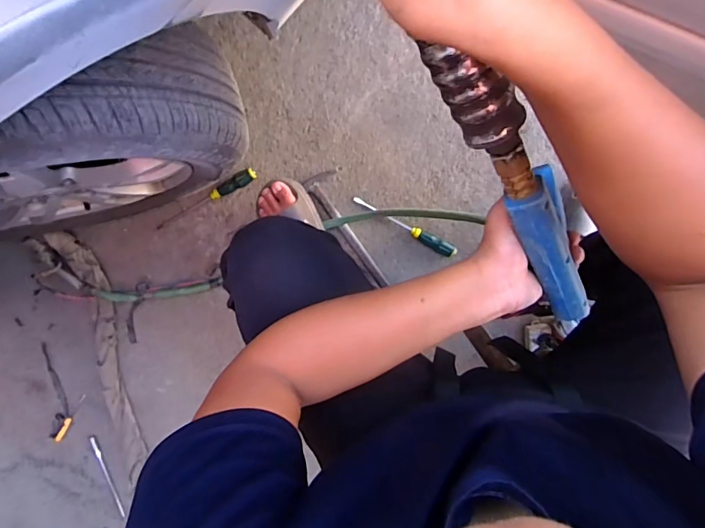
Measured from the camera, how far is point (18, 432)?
38.91 inches

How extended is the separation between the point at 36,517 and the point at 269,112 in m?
1.105

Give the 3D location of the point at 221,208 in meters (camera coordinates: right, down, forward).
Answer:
(-0.284, -0.121, 0.949)

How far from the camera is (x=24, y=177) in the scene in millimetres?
514

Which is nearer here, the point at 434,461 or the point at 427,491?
the point at 427,491

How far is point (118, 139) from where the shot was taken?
0.468 metres

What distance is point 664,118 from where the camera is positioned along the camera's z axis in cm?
23.9

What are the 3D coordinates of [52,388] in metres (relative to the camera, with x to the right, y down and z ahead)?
(-0.682, 0.284, 0.995)

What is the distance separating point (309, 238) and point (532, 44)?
0.317 m

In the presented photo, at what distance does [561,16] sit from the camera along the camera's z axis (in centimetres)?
21.7

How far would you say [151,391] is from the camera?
1.007 meters

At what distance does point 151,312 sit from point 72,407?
30.0cm

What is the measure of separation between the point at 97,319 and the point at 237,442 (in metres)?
0.808

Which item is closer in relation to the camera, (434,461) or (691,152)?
(691,152)

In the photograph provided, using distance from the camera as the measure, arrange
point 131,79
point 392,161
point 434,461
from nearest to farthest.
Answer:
point 434,461
point 131,79
point 392,161

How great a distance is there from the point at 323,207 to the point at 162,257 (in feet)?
1.244

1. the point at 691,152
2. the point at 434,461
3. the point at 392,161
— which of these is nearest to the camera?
the point at 691,152

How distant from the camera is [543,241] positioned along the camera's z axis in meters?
0.377

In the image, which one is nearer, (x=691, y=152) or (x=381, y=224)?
(x=691, y=152)

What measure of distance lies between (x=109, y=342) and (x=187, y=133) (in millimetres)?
640

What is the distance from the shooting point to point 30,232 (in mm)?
893

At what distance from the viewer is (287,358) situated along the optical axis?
392 millimetres

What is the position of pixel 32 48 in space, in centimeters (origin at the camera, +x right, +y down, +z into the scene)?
(-22.8, -15.4, 31.2)
